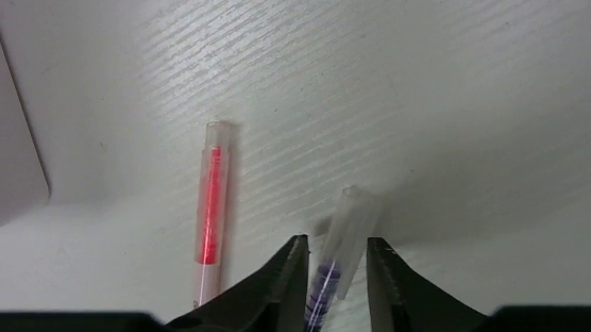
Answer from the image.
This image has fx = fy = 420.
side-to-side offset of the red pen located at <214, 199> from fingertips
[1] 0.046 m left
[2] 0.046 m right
1
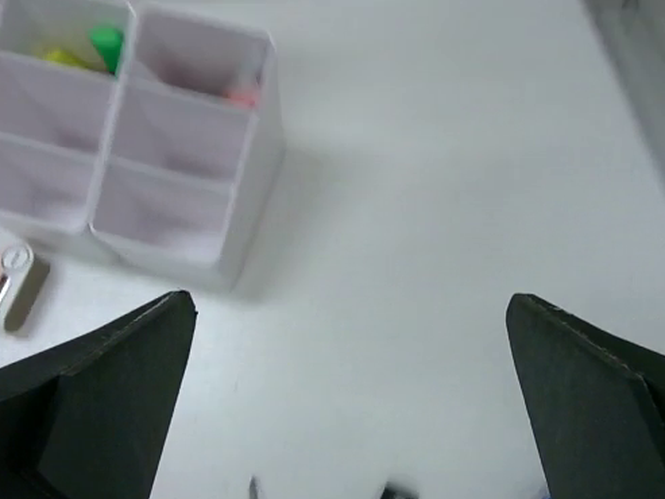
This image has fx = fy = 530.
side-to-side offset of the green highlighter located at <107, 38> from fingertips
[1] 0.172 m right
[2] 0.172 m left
2
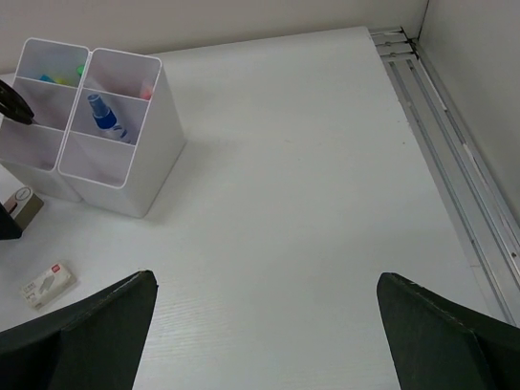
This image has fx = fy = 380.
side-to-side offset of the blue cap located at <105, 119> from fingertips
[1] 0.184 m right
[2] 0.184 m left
2
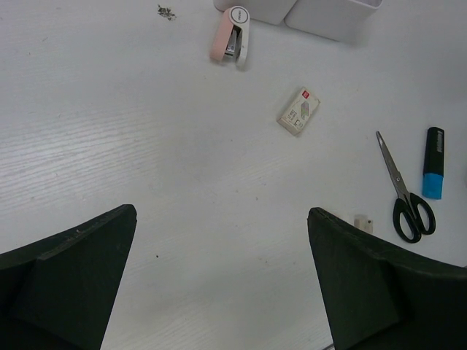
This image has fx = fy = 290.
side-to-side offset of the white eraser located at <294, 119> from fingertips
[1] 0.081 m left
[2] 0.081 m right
2
